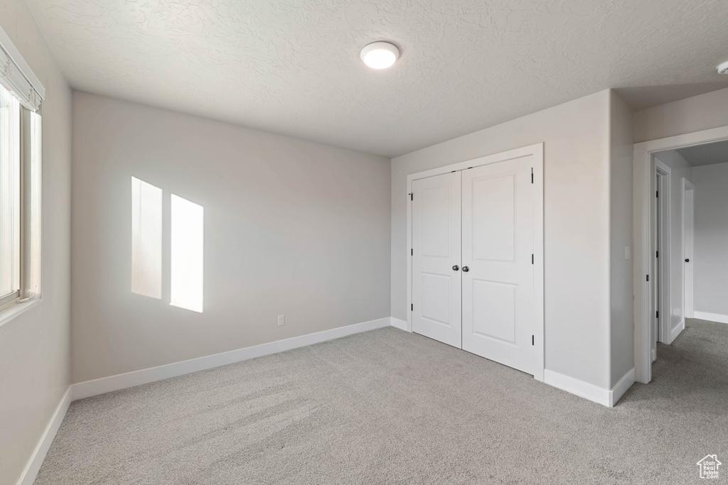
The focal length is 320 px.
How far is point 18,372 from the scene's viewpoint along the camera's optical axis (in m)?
1.56

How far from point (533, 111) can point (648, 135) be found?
3.29ft

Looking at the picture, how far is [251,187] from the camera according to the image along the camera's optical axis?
346cm

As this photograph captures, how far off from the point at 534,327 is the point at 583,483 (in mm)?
1467

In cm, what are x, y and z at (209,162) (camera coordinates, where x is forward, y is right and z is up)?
(320, -155, 80)

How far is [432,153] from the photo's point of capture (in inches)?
161

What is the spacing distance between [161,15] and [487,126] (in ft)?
9.58

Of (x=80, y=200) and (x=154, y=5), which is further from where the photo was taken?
(x=80, y=200)

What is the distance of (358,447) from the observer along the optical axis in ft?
6.61

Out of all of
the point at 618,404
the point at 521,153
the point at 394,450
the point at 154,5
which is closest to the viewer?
the point at 154,5

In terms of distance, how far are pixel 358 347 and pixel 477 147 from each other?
2.66m

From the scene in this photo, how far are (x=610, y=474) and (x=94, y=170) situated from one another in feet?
13.6

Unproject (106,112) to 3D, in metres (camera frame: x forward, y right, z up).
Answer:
(2.70, -2.18, 1.10)

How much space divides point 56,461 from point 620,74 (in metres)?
4.43

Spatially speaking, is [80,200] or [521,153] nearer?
[80,200]

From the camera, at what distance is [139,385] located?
9.27 feet

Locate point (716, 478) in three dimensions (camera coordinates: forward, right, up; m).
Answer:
(1.74, 1.91, -1.29)

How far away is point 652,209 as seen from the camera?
293cm

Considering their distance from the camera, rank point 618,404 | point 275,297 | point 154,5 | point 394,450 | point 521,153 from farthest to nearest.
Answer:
point 275,297 > point 521,153 > point 618,404 > point 394,450 > point 154,5

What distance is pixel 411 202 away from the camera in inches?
173

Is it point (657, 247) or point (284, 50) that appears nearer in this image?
point (284, 50)

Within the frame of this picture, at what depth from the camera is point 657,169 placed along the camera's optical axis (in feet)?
11.1

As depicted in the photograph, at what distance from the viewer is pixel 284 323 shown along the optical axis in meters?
3.72
